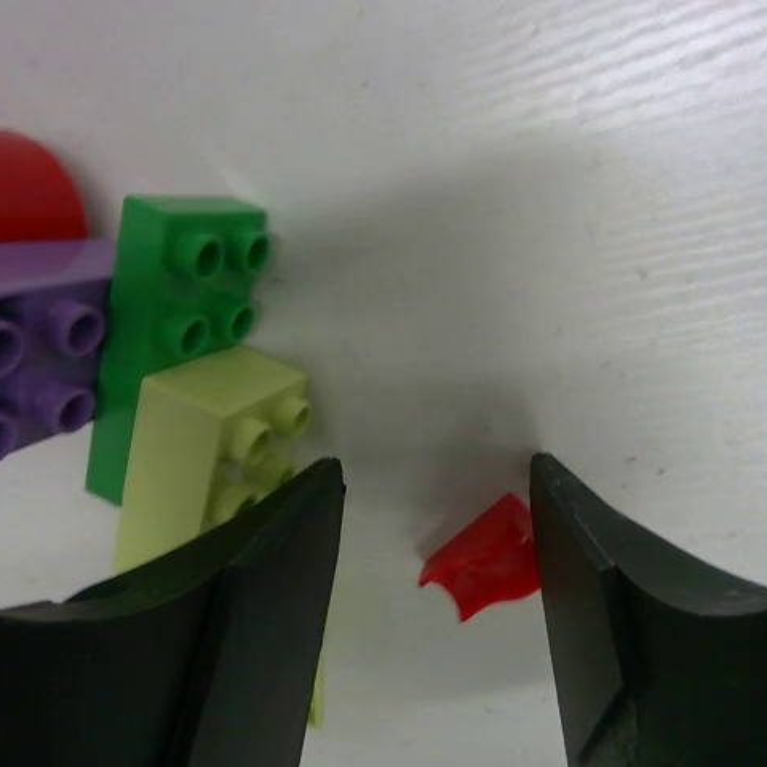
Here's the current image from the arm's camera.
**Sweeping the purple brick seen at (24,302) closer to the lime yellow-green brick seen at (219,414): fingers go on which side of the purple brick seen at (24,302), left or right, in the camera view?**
left

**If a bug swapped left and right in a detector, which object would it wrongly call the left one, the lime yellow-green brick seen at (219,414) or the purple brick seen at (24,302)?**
the lime yellow-green brick

